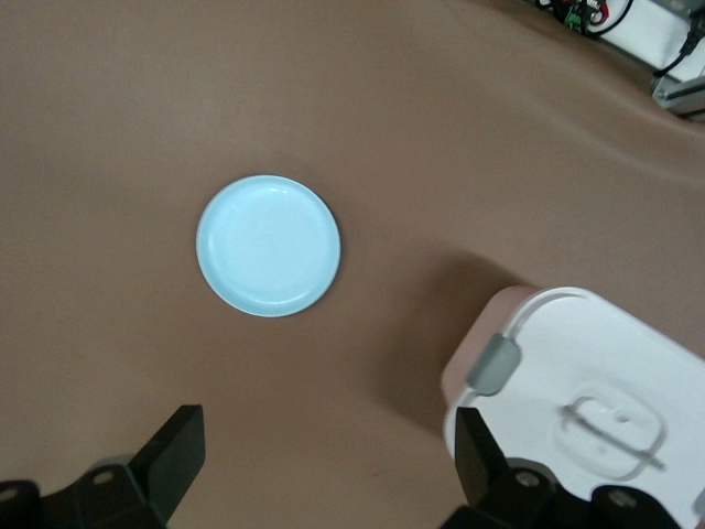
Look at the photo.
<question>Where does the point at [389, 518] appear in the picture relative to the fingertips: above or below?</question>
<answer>The point at [389, 518] appears below the fingertips in the picture.</answer>
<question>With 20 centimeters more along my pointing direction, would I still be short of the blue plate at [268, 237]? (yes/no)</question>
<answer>Yes</answer>
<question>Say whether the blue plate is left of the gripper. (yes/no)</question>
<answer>Yes</answer>
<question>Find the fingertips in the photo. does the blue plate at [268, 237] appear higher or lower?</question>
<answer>In the photo, the blue plate at [268, 237] appears higher than the fingertips.</answer>
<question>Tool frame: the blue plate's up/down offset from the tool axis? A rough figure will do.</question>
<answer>Shift 7 centimeters up to line up.</answer>
